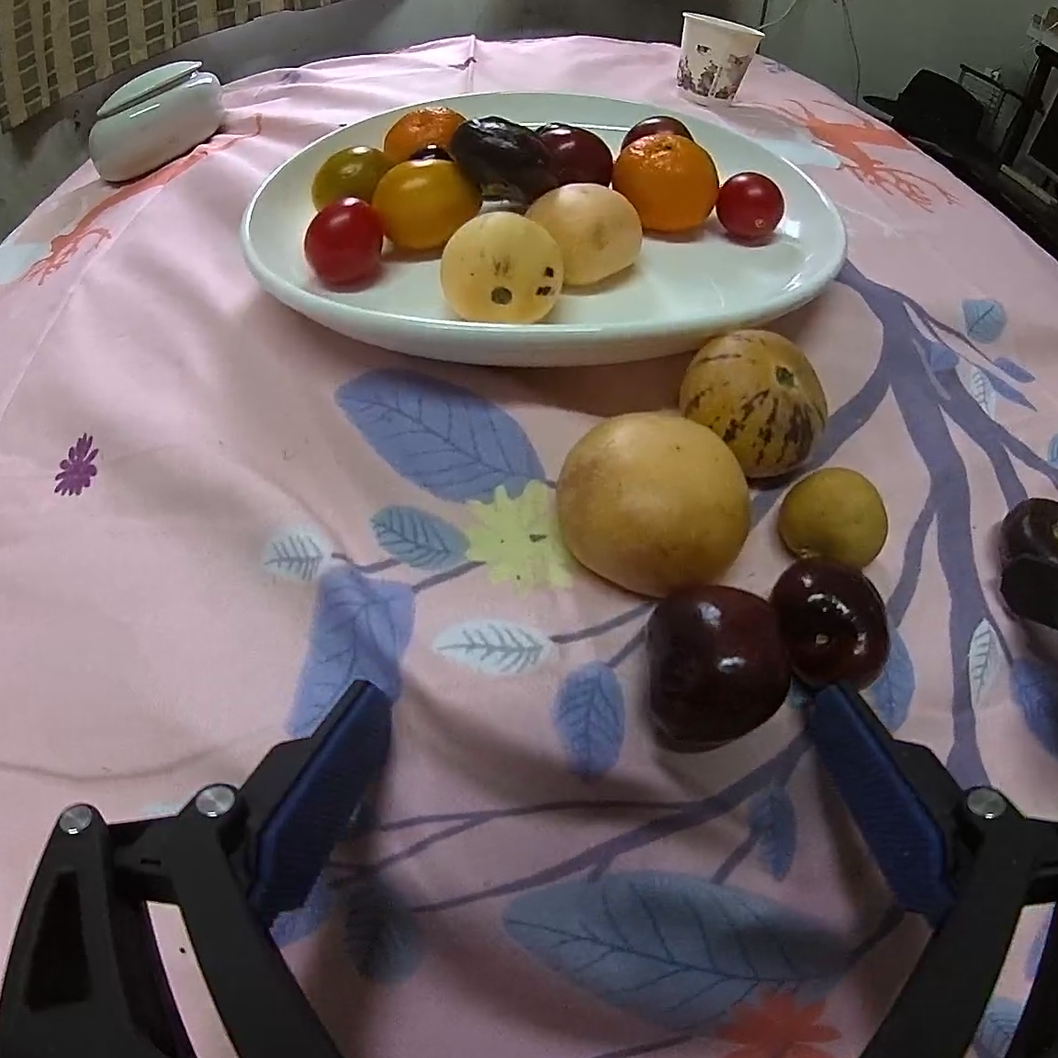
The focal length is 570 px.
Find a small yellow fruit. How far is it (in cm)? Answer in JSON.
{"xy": [831, 514], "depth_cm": 12.9}
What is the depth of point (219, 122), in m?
0.329
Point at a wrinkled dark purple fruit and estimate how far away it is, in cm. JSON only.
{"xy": [714, 647], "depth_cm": 10.5}
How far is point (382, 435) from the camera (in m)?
0.156
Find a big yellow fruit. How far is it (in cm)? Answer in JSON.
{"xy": [653, 494], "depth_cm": 11.6}
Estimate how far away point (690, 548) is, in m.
0.116
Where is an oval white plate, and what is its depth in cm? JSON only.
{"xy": [693, 287], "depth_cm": 20.0}
